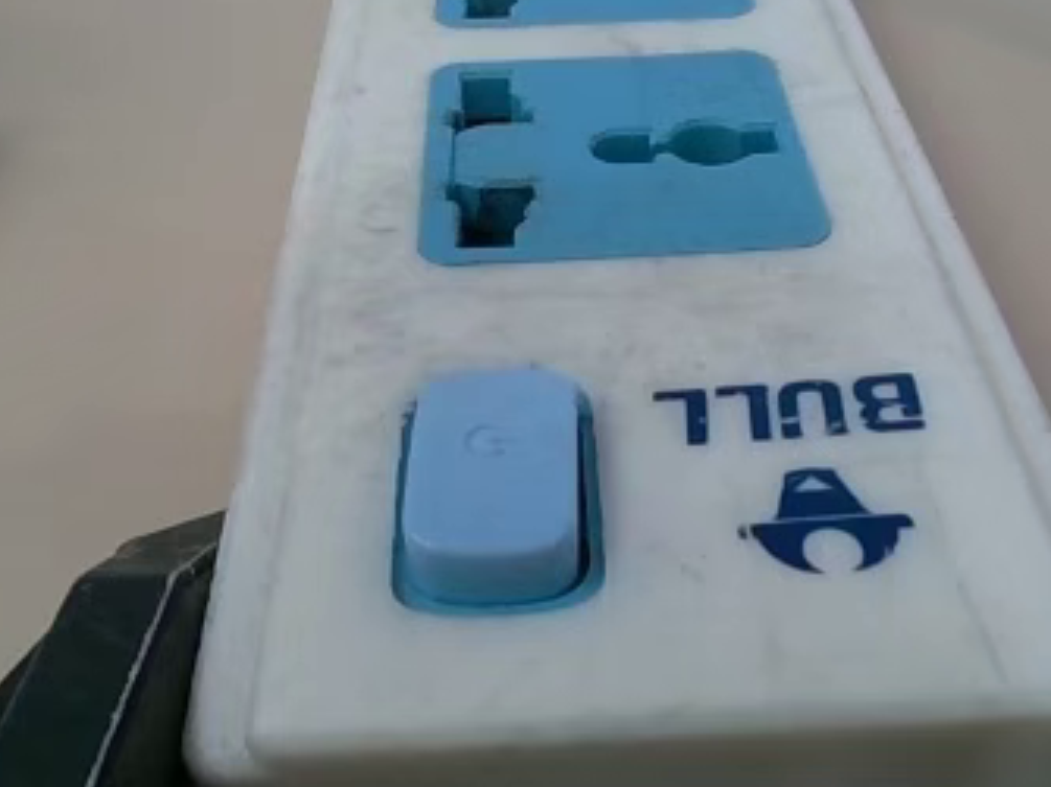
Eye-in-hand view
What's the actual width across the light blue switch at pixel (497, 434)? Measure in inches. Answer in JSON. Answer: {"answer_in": 0.4}
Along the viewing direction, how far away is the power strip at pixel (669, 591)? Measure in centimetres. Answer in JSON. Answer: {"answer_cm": 7.1}
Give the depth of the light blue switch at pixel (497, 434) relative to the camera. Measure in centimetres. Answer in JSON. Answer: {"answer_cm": 7.6}
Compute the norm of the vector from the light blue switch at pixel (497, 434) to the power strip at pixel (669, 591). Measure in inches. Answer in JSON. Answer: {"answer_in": 0.6}
